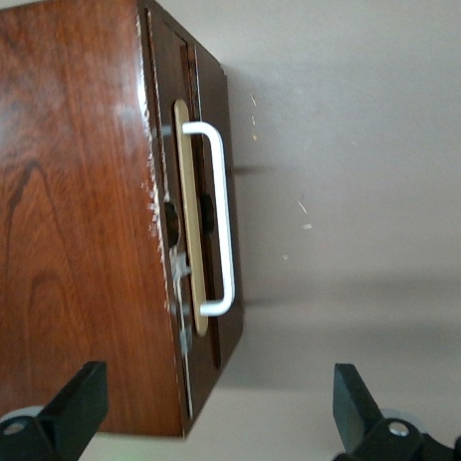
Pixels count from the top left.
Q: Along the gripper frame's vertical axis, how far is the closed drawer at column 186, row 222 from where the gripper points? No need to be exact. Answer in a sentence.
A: It's 5 centimetres up.
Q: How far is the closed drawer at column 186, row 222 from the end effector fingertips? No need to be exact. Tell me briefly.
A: About 18 centimetres.
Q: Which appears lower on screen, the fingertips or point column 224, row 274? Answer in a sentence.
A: In the image, the fingertips appear lower than point column 224, row 274.
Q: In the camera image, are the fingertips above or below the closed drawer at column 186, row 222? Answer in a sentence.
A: The fingertips appear below the closed drawer at column 186, row 222 in the camera image.
